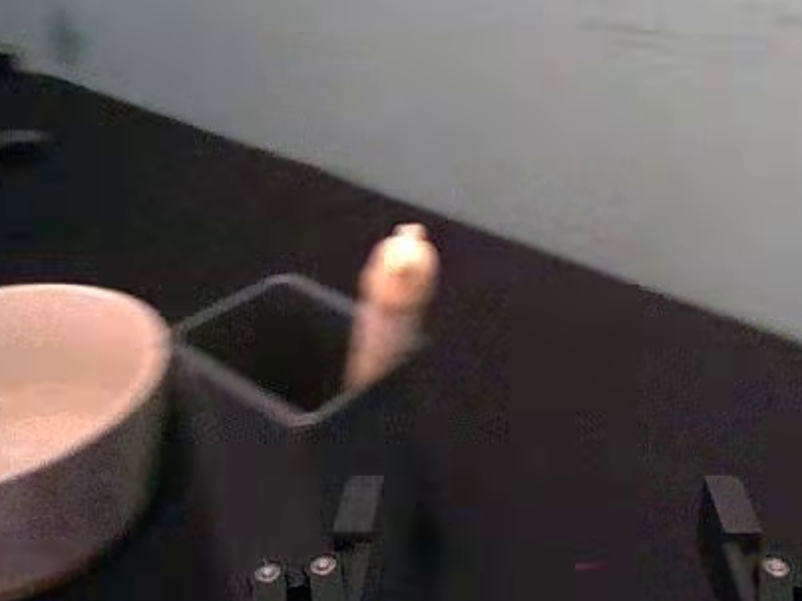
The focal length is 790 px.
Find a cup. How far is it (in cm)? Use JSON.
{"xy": [84, 476], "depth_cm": 27.6}
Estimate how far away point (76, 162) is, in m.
0.65
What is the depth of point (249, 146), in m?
0.69
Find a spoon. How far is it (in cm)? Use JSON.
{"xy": [395, 297], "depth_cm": 21.2}
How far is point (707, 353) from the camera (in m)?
0.44
